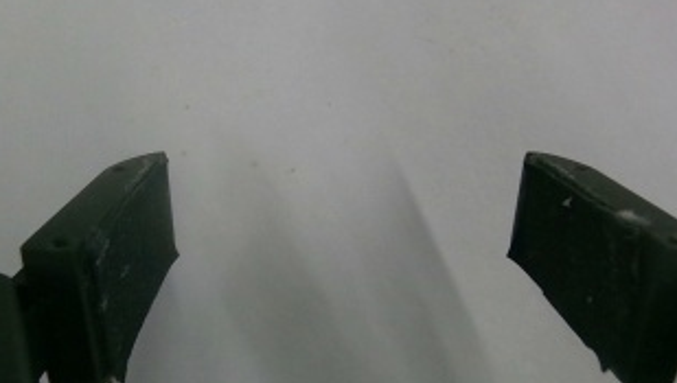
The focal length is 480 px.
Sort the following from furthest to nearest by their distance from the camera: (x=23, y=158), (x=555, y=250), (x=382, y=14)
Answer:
(x=382, y=14), (x=23, y=158), (x=555, y=250)

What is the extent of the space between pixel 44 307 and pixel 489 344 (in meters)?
0.106

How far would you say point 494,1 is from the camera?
0.157 m

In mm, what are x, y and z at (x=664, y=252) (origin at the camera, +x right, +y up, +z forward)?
(45, -8, 68)

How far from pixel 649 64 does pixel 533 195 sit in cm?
10.5

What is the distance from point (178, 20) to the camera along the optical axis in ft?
0.446

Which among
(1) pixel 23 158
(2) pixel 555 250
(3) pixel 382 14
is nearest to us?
(2) pixel 555 250

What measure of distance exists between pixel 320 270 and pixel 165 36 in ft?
0.264

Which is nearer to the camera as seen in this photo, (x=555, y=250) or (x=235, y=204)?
(x=555, y=250)

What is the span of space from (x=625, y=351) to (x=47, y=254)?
0.085 metres

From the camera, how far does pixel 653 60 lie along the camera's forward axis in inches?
6.40

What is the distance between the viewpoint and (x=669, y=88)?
0.527 ft

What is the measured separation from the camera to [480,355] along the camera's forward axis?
128 millimetres

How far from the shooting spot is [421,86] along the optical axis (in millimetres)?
144

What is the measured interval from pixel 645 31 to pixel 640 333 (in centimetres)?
13.4

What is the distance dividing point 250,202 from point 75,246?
0.066 meters

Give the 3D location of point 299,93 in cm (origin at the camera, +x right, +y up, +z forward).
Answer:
(-1.2, 2.9, 13.7)

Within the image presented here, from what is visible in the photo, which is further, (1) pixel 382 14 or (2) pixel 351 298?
(1) pixel 382 14

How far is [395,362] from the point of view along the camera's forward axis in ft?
0.405

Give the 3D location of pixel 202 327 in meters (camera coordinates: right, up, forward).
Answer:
(-0.033, -0.033, 0.117)

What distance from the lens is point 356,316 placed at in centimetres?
12.4

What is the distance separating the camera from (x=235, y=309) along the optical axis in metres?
0.119

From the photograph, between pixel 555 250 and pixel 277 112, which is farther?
pixel 277 112
